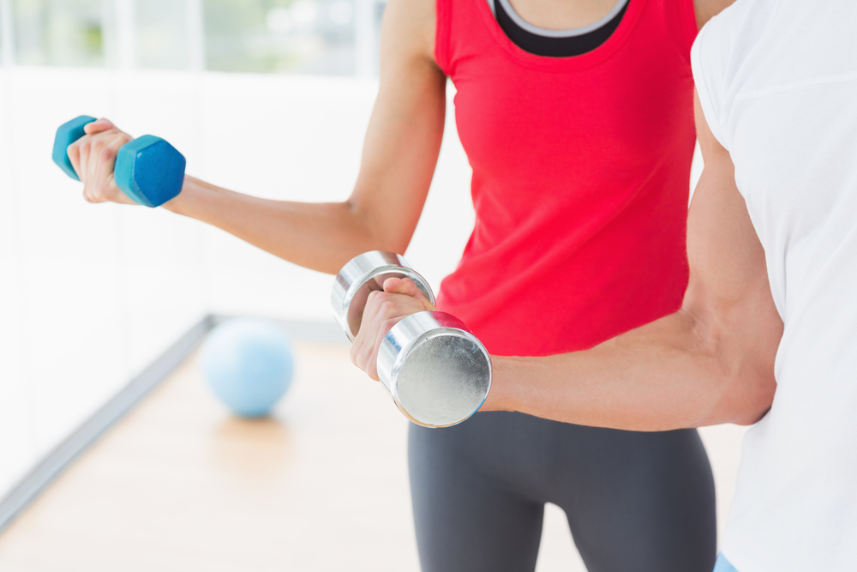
Prompt: Compared with the blue dumbbell at [133, 165], is the chrome dumbbell at [416, 346] closer to the camera? (yes/no)
Response: Yes.

Prompt: If I'm looking through this camera, how far away is pixel [779, 214]? [meters] Tell me briefly.
Response: Maybe 1.08 meters.

Prompt: Judge whether pixel [408, 13] lies more than 3.3 meters away from the camera. (yes/no)
Response: No.

Prompt: What's the 3D distance the blue dumbbell at [133, 165] to pixel [779, 214]? [meters] Tell me briefly.
Response: About 0.70 meters apart.

Prompt: I'm trying to tell which is farther from the camera, pixel [433, 474] or pixel [519, 386]. Answer in a sentence.
Response: The more distant is pixel [433, 474].

